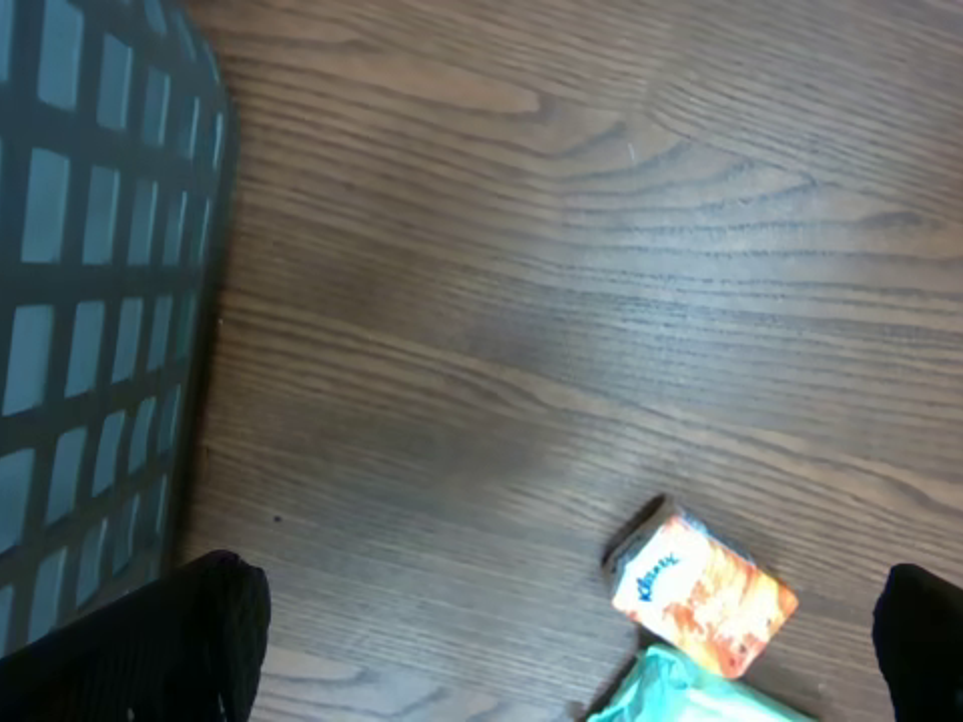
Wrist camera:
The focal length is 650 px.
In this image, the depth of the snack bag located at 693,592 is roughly 0.294 m.
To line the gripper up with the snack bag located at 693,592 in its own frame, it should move 0.059 m right and 0.150 m down.
